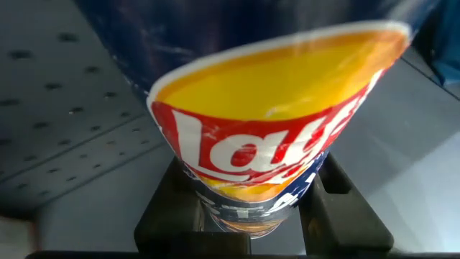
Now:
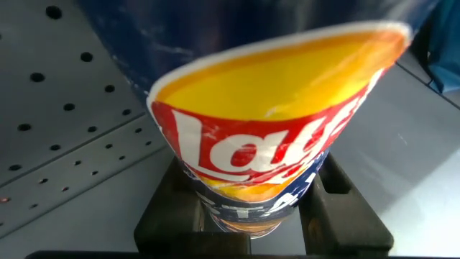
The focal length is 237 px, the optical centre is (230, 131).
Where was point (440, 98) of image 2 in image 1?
[442, 91]
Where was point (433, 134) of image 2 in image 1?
[433, 121]
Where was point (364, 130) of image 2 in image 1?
[372, 116]
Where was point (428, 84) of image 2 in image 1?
[431, 77]
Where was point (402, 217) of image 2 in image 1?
[404, 189]
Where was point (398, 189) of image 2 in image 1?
[401, 166]
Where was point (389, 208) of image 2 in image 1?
[393, 182]
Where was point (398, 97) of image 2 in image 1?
[403, 89]
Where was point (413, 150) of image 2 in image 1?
[415, 134]
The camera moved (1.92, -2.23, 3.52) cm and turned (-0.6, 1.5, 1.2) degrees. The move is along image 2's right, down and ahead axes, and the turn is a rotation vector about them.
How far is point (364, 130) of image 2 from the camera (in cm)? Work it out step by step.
In image 1: (372, 116)
Lens distortion: small
Without the rotation = (372, 116) rotated by (0.6, -1.5, -1.2) degrees = (363, 111)
Disparity in y = 111 − 130 = -19 px
Pixels from centre = 111 − 131 = -20 px
Depth = (focal length × move down − pixels from centre × move ahead) ÷ disparity = (237 × (-2.23) − (-20) × 3.52) ÷ (-19) = (-528.51 − (-70.4)) ÷ (-19) = -458.11 ÷ (-19) = 24.1 cm
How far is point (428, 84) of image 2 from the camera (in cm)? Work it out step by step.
In image 1: (431, 77)
Lens distortion: small
Without the rotation = (431, 77) rotated by (0.6, -1.5, -1.2) degrees = (420, 72)
Disparity in y = 72 − 84 = -12 px
Pixels from centre = 72 − 131 = -59 px
Depth = (focal length × move down − pixels from centre × move ahead) ÷ disparity = (237 × (-2.23) − (-59) × 3.52) ÷ (-12) = (-528.51 − (-207.68)) ÷ (-12) = -320.83 ÷ (-12) = 26.7 cm
